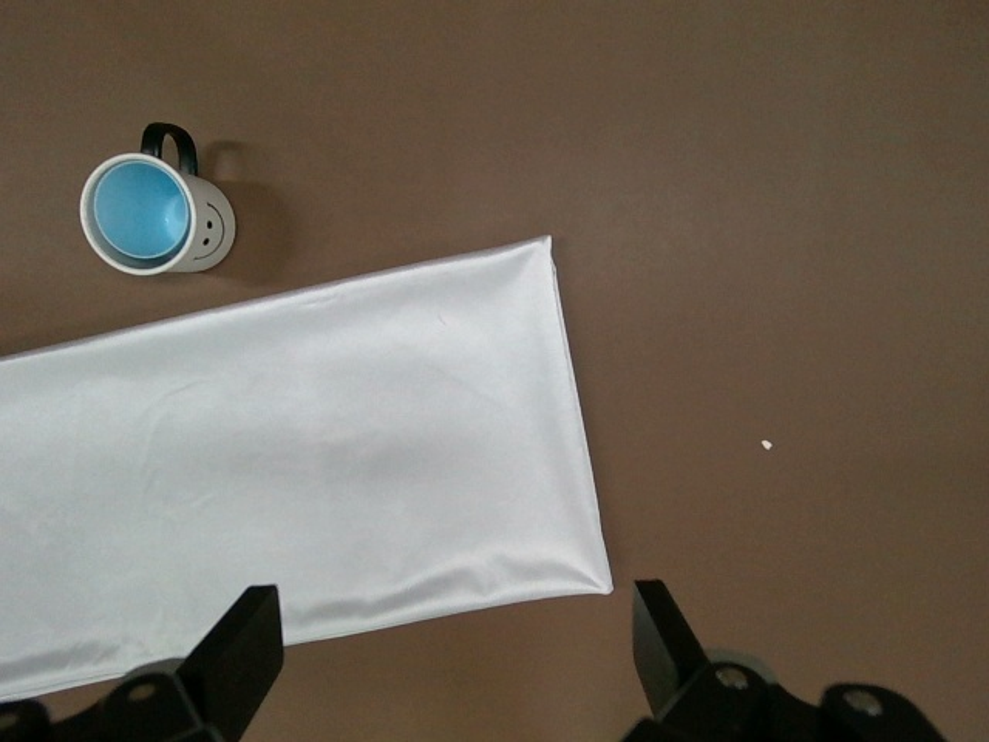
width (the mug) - 10 centimeters
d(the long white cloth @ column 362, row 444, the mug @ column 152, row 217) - 27 centimeters
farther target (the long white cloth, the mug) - the long white cloth
